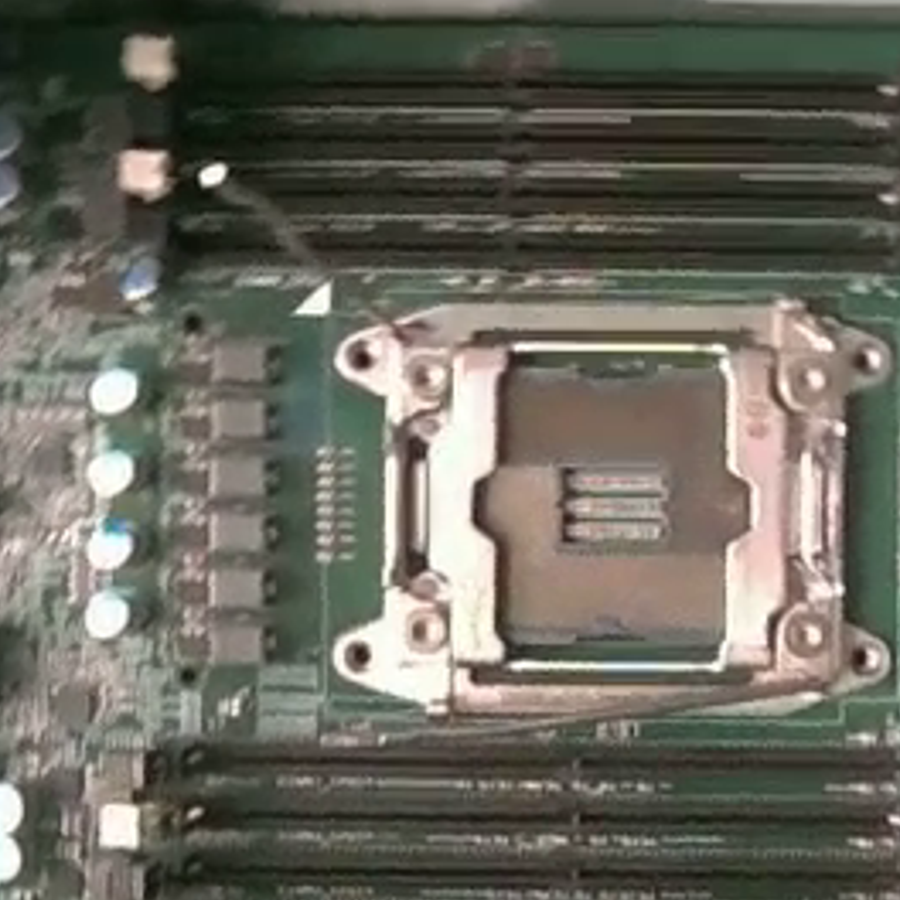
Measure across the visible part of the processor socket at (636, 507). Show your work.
Real size ≈ 8.4 cm
Opposite edges: (386, 507), (840, 507)
Apparent size = 840 − 386 = 454 px
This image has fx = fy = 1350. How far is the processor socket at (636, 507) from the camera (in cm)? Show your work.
Distance = focal length × real size ÷ apparent size = 1350 × 8.4 ÷ 454 = 25.0 cm
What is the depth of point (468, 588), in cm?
24.7
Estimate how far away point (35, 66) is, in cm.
25.5
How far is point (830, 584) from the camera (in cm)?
24.7
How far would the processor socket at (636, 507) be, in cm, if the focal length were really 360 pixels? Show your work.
Distance = focal length × real size ÷ apparent size = 360 × 8.4 ÷ 454 = 6.7 cm
